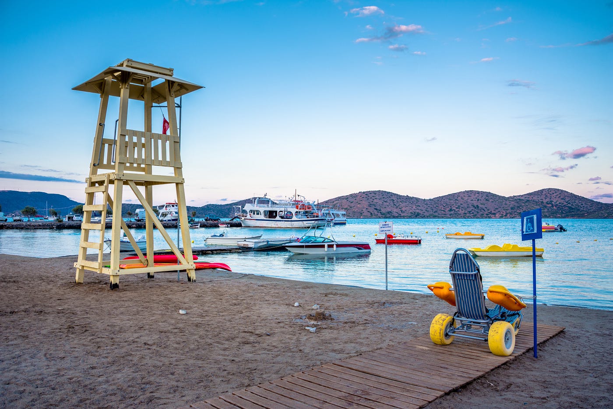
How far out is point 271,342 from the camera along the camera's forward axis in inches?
235

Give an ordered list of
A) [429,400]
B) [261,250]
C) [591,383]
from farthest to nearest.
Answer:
[261,250] → [591,383] → [429,400]

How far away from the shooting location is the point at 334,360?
520 centimetres

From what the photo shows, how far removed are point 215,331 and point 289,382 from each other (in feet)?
9.07

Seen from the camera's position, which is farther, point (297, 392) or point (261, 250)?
point (261, 250)

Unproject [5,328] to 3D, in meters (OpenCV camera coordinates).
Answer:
(-4.46, 1.84, 6.38)

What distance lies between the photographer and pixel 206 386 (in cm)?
423

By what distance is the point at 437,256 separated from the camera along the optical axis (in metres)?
32.5

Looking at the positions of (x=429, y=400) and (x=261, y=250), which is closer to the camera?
(x=429, y=400)

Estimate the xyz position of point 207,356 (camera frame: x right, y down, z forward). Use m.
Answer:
(-1.21, 1.86, 5.26)

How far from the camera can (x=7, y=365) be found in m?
4.70

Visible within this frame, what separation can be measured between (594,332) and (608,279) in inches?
656

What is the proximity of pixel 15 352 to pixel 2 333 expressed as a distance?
47.3 inches

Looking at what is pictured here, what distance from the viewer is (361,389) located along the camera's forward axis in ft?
12.9

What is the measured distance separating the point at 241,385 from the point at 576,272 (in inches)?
956

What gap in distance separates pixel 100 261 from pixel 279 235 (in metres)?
61.1

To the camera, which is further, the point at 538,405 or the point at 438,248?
the point at 438,248

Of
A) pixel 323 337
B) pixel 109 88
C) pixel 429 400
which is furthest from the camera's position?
pixel 109 88

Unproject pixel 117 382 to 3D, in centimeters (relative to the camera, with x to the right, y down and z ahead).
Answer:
(-188, 177, 427)

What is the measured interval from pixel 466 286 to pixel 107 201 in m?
8.30

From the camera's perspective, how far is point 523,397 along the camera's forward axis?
402 centimetres

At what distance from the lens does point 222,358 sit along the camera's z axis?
5180 millimetres

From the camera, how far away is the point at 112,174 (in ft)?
32.4
